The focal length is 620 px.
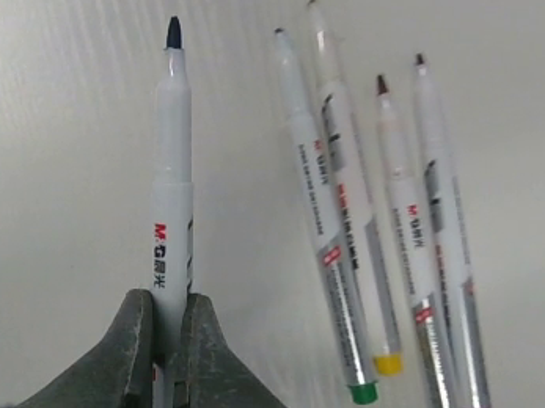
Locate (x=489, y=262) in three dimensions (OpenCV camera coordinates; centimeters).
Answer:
(7.7, 2.1, 23.0)

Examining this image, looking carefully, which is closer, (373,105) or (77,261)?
(77,261)

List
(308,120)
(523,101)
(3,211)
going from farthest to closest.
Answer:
(523,101) > (308,120) > (3,211)

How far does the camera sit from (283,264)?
0.695 feet

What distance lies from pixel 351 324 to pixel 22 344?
0.110 m

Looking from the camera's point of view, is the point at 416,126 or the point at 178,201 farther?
the point at 416,126

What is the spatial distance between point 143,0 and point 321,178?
0.083 m

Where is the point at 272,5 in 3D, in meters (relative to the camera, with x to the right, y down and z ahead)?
(0.000, -0.067, 0.211)

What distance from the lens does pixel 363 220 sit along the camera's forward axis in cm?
21.4

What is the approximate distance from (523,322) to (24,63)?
0.197 meters

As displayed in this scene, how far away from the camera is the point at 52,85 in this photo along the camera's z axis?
0.194 metres

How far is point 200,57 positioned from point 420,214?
94 mm

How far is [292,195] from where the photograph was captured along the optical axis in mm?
213

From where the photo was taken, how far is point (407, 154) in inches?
8.65

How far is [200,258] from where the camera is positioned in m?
0.205

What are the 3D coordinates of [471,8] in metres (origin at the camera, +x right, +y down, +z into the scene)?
(0.069, -0.069, 0.229)

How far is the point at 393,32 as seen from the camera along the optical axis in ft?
0.727

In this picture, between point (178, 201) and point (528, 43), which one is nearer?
point (178, 201)

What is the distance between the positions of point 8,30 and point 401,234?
0.481 feet

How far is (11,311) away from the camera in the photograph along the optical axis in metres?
0.190

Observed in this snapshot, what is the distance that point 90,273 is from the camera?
0.196 metres

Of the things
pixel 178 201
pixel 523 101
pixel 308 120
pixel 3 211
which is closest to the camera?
pixel 178 201

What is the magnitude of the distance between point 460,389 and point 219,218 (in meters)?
0.106
